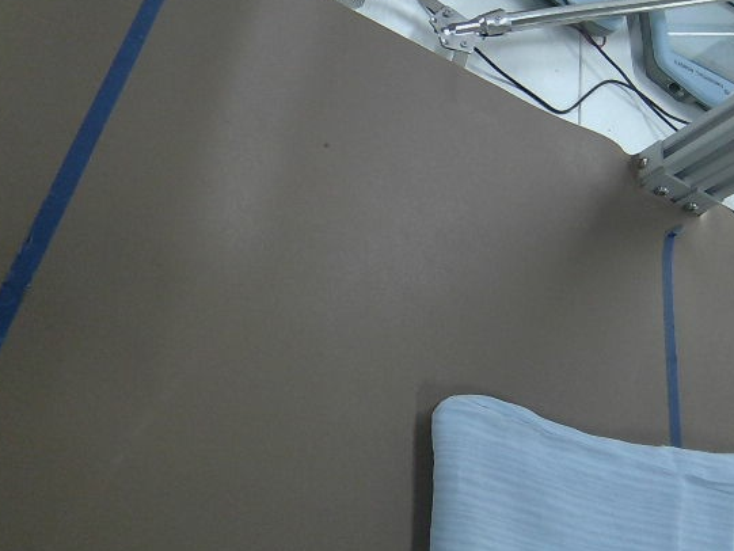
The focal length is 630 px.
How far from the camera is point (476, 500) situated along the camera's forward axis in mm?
332

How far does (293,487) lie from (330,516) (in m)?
0.02

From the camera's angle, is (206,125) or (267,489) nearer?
(267,489)

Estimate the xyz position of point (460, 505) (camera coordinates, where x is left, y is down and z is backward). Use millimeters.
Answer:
(-48, 119, -326)

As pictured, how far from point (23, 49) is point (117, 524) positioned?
0.771 feet

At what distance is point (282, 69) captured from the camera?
38.4 centimetres

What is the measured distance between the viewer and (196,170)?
1.092 ft

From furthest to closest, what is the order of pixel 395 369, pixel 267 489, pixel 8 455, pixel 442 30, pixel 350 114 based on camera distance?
pixel 442 30
pixel 350 114
pixel 395 369
pixel 267 489
pixel 8 455

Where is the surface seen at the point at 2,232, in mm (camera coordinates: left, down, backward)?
(163, -19, -277)

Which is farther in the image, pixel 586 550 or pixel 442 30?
pixel 442 30

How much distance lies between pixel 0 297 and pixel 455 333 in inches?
9.22

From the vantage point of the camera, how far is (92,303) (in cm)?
28.4

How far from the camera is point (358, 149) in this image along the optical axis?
38.9 centimetres

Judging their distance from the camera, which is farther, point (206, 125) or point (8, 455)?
point (206, 125)

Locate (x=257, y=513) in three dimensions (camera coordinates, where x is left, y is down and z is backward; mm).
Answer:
(50, 107, -281)

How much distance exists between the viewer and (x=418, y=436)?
0.33 meters

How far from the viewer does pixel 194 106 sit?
347 mm

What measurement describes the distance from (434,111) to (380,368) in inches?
7.43

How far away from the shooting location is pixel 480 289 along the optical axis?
0.39 metres

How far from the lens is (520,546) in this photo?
33.3 cm

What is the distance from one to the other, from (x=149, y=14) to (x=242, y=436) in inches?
9.46

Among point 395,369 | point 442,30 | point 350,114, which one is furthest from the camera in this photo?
point 442,30

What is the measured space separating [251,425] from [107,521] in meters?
0.07
